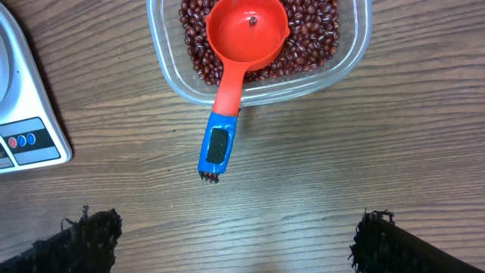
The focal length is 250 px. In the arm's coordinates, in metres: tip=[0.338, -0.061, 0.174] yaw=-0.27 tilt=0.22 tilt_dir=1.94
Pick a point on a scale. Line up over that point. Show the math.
Scale: at (34, 146)
Spot straight below the gripper: (263, 125)
Error right in the picture ≈ -0.281 m
Error up in the picture ≈ -0.033 m
Picture right, in the arm's axes = (cos(yaw), sin(yaw)) = (cos(-0.27), sin(-0.27)) = (0.964, -0.267)
Picture up, in the arm's axes = (-sin(yaw), cos(yaw)) = (0.267, 0.964)
Move = error right × picture right + error up × picture up = -0.281 × (0.964, -0.267) + (-0.033) × (0.267, 0.964) = (-0.280, 0.043) m
Target = tip + move = (0.338, -0.061) + (-0.280, 0.043) = (0.058, -0.018) m
Distance to move = √((-0.280)² + 0.043²) = 0.283 m
Lined up before moving (within 0.02 m)? 0.283 ≥ 0.02, so no
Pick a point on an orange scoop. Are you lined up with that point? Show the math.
Orange scoop: at (246, 42)
Spot straight below the gripper: (263, 125)
Error right in the picture ≈ -0.013 m
Error up in the picture ≈ 0.080 m
Picture right, in the arm's axes = (cos(yaw), sin(yaw)) = (cos(-0.27), sin(-0.27)) = (0.964, -0.267)
Picture up, in the arm's axes = (-sin(yaw), cos(yaw)) = (0.267, 0.964)
Move = error right × picture right + error up × picture up = -0.013 × (0.964, -0.267) + 0.080 × (0.267, 0.964) = (0.009, 0.081) m
Target = tip + move = (0.338, -0.061) + (0.009, 0.081) = (0.347, 0.020) m
Distance to move = √(0.009² + 0.081²) = 0.081 m
Lined up (within 0.02 m)? 0.081 ≥ 0.02, so no
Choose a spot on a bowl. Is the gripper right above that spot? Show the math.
Bowl: at (268, 91)
Spot straight below the gripper: (263, 125)
Error right in the picture ≈ 0.007 m
Error up in the picture ≈ 0.042 m
Picture right, in the arm's axes = (cos(yaw), sin(yaw)) = (cos(-0.27), sin(-0.27)) = (0.964, -0.267)
Picture up, in the arm's axes = (-sin(yaw), cos(yaw)) = (0.267, 0.964)
Move = error right × picture right + error up × picture up = 0.007 × (0.964, -0.267) + 0.042 × (0.267, 0.964) = (0.018, 0.039) m
Target = tip + move = (0.338, -0.061) + (0.018, 0.039) = (0.356, -0.022) m
Distance to move = √(0.018² + 0.039²) = 0.043 m
Lined up (within 0.02 m)? 0.043 ≥ 0.02, so no
